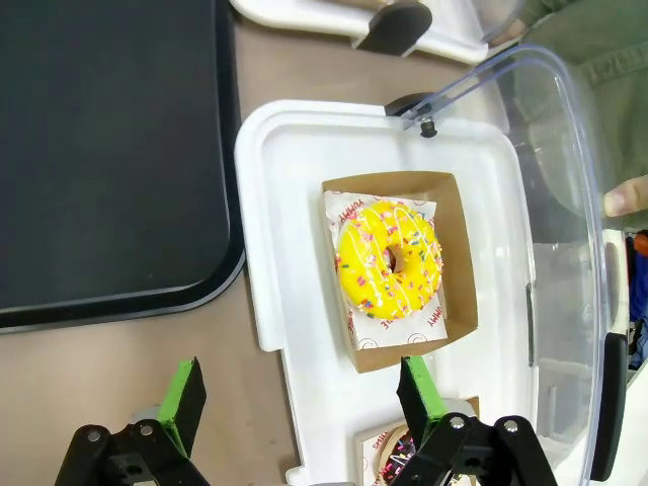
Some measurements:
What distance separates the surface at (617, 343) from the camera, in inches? 5.5in
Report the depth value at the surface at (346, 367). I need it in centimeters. 28.7cm
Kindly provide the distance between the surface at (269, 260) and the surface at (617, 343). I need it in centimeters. 22.0cm
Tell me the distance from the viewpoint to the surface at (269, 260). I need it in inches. 9.8in
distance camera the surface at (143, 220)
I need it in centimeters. 23.5cm
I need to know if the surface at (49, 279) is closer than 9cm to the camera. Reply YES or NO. NO
